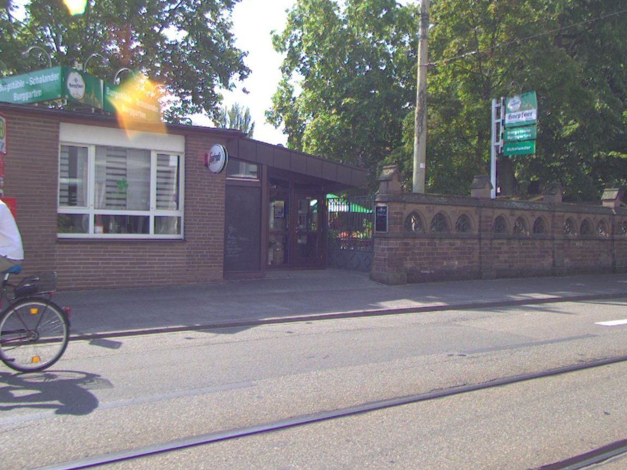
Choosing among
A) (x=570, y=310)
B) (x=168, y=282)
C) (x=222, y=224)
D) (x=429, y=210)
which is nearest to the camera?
(x=570, y=310)

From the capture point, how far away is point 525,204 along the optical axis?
17.1m

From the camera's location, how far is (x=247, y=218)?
42.7 feet

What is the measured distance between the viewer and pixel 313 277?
13.3m

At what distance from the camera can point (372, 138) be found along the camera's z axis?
38.9 meters

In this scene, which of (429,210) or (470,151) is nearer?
(429,210)

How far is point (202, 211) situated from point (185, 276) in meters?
1.46

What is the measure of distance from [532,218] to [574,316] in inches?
326

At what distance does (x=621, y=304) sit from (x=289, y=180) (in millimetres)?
8297

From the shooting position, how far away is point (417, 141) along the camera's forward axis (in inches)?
604

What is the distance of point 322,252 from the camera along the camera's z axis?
15.8 m

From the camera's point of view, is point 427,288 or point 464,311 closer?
point 464,311

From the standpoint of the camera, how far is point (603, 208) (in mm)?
19775

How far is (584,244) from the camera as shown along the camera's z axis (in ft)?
63.0

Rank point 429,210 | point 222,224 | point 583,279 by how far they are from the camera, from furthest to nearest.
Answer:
point 583,279, point 429,210, point 222,224

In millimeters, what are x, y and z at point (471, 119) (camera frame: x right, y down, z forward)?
(5664, -4062, 20149)

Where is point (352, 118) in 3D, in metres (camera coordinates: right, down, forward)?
(2.72, -8.14, 39.20)

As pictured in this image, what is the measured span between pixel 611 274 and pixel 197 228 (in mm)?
13926

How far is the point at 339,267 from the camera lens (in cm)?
1545

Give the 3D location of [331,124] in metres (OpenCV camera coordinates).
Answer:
(1.29, -7.95, 40.42)

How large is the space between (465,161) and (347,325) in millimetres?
11827

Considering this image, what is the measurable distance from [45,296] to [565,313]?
891 cm

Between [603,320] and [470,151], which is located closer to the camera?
[603,320]
